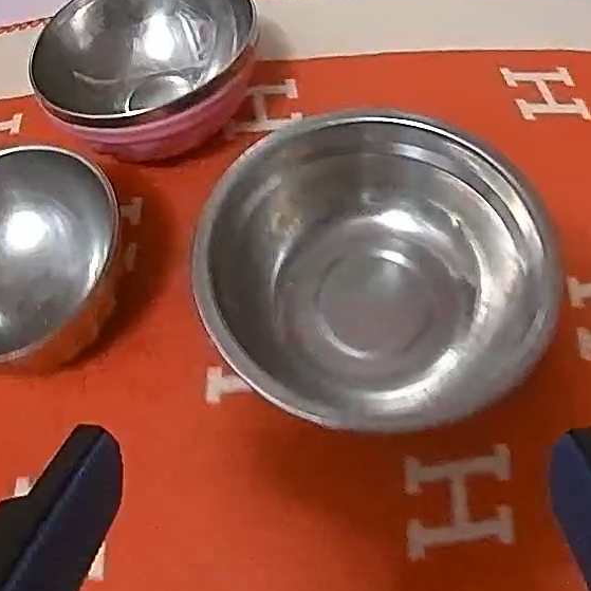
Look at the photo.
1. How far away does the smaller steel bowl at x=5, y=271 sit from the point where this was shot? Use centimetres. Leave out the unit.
28.0
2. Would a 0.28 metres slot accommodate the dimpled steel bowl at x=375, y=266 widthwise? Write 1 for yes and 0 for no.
1
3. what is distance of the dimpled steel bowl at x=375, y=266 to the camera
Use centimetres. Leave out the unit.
31.4
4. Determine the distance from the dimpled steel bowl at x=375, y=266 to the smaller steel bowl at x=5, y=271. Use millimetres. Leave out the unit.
178
